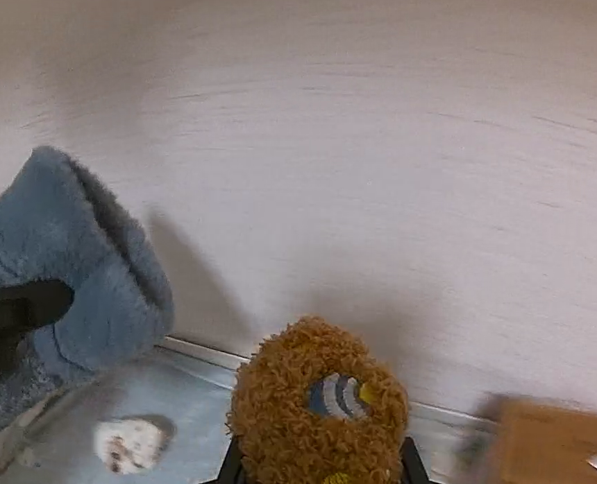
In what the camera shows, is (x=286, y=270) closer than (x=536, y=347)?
No

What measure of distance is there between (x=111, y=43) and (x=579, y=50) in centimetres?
22.9

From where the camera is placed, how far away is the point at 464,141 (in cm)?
18.2

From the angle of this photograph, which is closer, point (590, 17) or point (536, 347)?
point (590, 17)

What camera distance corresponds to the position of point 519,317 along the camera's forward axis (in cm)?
23.3

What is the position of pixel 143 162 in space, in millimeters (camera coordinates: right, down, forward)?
(-103, -57, 271)

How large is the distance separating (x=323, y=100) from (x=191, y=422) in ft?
1.001

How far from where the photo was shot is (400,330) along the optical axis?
0.287 metres

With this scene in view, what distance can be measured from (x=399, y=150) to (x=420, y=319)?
0.123 meters

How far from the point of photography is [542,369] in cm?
24.8

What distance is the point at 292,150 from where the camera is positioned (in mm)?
226

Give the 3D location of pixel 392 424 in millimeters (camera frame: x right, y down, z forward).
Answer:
(23, 44, 95)

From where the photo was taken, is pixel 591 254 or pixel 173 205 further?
pixel 173 205

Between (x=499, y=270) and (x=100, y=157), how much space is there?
27.3 centimetres

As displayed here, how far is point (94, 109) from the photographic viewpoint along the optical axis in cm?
25.1

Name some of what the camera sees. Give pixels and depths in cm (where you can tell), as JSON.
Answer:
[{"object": "blue toy", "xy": [78, 285]}, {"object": "brown curly plush toy", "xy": [321, 424], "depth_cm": 9.2}]

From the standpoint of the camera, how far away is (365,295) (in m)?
0.279

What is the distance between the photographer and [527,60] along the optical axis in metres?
0.145
